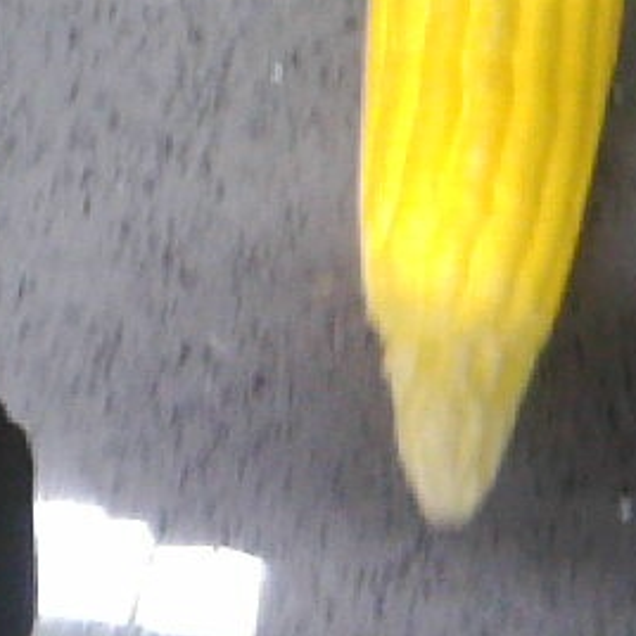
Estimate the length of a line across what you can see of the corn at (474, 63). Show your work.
Physical size ≈ 4.5 cm
Edges: (367, 55), (611, 74)
Size in pixels = √((611 − 367)² + (74 − 55)²) = 245 px
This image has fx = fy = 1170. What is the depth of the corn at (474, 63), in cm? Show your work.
Distance = focal length × physical size ÷ size in pixels = 1170 × 4.5 ÷ 245 = 21.5 cm
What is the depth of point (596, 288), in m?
0.242
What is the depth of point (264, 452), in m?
0.233
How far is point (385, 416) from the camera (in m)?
0.236
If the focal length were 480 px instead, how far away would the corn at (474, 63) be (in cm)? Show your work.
Distance = focal length × physical size ÷ size in pixels = 480 × 4.5 ÷ 245 = 8.8 cm
